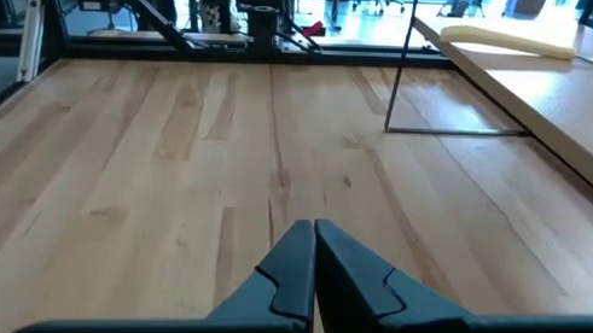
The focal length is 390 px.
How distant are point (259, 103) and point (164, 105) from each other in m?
0.133

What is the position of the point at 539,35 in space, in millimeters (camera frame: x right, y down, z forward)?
(237, -128, 394)

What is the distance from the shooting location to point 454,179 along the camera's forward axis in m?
0.442

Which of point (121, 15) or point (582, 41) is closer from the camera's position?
point (582, 41)

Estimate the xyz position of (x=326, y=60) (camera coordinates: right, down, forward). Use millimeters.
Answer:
(54, -193, 730)

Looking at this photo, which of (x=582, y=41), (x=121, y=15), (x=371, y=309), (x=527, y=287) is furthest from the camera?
(x=121, y=15)

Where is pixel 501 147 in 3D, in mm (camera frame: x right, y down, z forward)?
(260, -24, 509)

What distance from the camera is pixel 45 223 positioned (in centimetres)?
33.6

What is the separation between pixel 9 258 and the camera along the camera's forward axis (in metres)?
0.299

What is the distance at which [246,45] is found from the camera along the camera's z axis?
2.389 feet

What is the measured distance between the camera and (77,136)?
462 mm

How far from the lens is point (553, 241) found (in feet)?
1.198

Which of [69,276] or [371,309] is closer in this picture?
[371,309]

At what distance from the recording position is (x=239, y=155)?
45.3 centimetres

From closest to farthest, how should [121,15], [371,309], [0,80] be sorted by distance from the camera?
[371,309] → [0,80] → [121,15]

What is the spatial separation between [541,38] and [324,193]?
25.5 centimetres

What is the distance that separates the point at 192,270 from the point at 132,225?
8.0 centimetres

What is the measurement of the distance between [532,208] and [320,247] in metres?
0.394

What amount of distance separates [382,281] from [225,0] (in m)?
0.560

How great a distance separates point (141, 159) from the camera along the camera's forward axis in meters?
0.432

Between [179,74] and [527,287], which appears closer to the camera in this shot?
[527,287]

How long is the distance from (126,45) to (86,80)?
12.9 cm

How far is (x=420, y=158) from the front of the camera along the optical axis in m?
0.472
